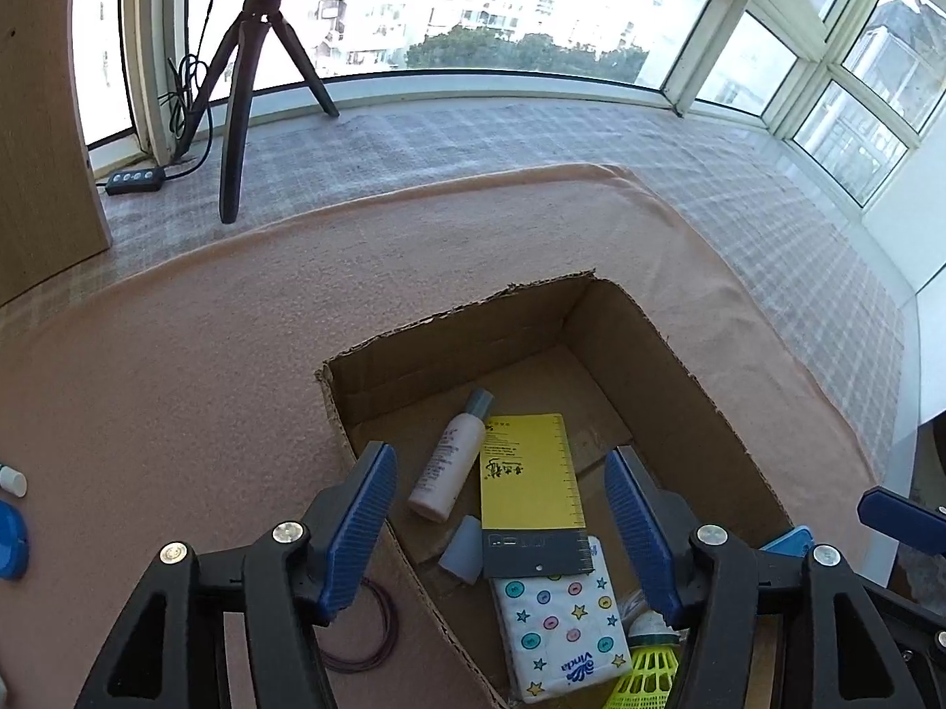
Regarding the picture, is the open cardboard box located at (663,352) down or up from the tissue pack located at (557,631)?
up
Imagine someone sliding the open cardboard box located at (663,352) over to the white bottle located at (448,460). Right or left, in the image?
left
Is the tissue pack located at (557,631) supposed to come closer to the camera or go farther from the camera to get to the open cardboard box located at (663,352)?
farther
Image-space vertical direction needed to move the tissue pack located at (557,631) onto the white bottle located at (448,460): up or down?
up
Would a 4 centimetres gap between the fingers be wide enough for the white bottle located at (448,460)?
yes
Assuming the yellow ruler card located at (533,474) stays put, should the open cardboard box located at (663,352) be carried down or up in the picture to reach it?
down
